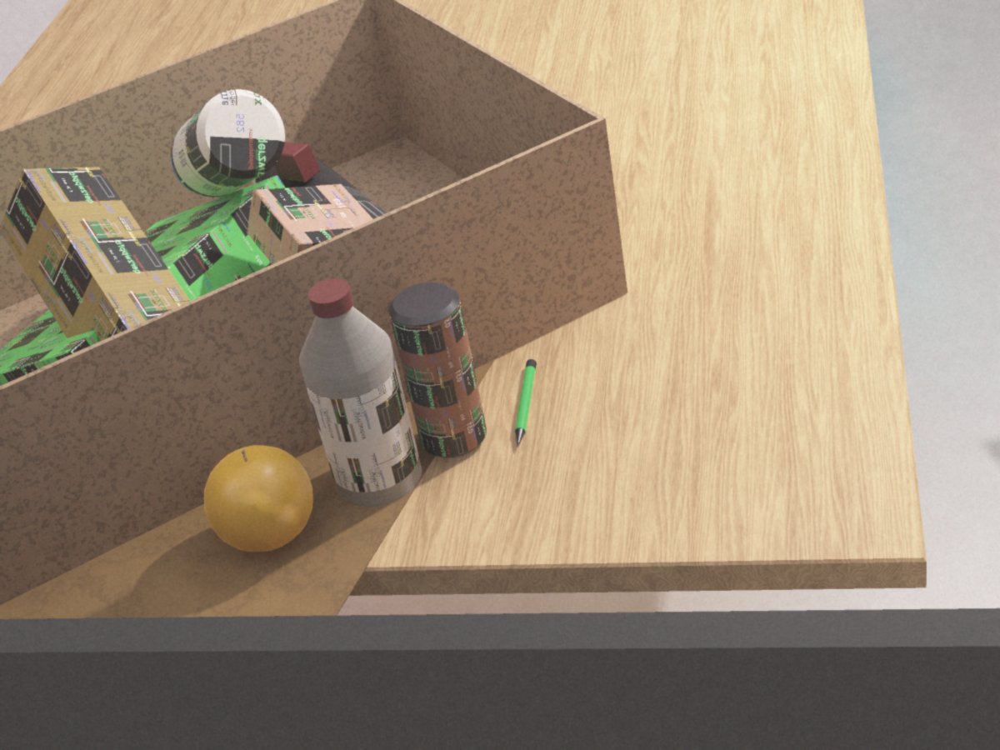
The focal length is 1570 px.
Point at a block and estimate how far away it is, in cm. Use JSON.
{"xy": [297, 162], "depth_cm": 138.7}
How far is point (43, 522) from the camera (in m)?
1.144
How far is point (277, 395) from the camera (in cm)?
120.4
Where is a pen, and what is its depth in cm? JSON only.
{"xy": [525, 400], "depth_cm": 124.2}
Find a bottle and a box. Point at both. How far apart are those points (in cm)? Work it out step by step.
Bottle: pixel (357, 401), depth ≈ 112.0 cm
Box: pixel (87, 252), depth ≈ 119.9 cm
Gap in the image plane ≈ 24.2 cm
Depth gap = 119.9 - 112.0 = 7.9 cm
Distance = √(gap in the image plane² + depth gap²) = √(24.2² + 7.9²) = 25.5 cm
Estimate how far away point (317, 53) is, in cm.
153.8
